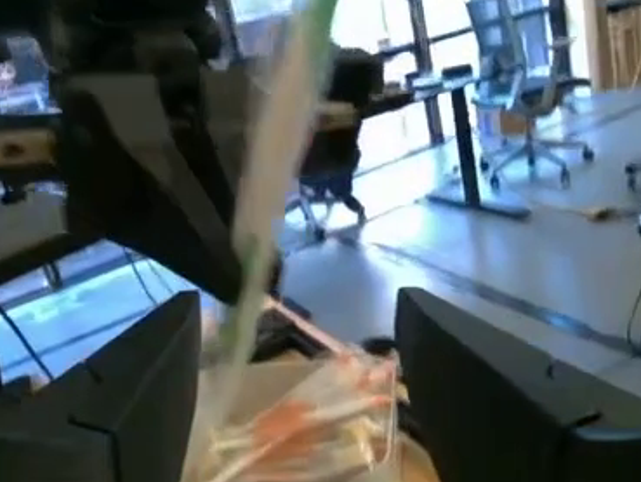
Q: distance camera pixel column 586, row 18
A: 4.83 m
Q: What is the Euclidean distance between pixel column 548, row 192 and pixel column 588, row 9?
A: 2.38 m
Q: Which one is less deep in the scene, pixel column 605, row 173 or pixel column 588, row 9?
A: pixel column 605, row 173
